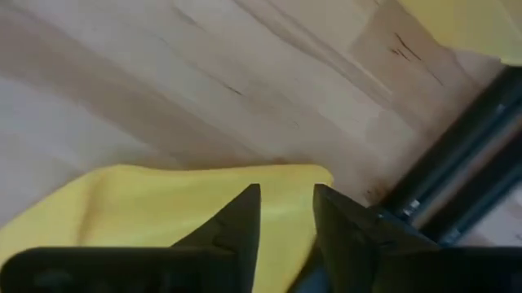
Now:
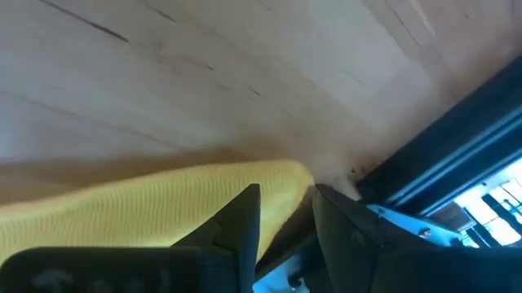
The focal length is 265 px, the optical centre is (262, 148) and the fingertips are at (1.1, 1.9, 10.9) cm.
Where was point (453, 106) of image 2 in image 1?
[432, 145]
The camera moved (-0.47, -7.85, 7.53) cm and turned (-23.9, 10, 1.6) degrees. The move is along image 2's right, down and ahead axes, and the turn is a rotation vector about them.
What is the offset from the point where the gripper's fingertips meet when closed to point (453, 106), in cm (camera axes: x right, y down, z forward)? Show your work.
Same point in image 1: (432, 145)
Lens distortion: small
Corrected for the turn = (432, 145) rotated by (23.9, -10, -1.6) degrees = (383, 28)
Disparity in y = 28 - 106 = -78 px
Pixels from centre = 28 - 148 = -120 px
Depth = (focal length × move down - pixels from centre × move ahead) / disparity = (265 × (-7.85) - (-120) × 7.53) / (-78) = (-2080.25 - (-903.6)) / (-78) = -1176.65 / (-78) = 15.1 cm
Right of the camera = (x - centre x) × depth / focal length = (453 - 262) × 15.1 / 265 = 10.9 cm
Down from the camera = (y - centre y) × depth / focal length = (106 - 148) × 15.1 / 265 = -2.4 cm
From the fingertips = (right, down, depth) - fingertips = (10.9, -2.4, 15.1) - (1.1, 1.9, 10.9) = (9.8, -4.3, 4.2) cm
Between the fingers? no
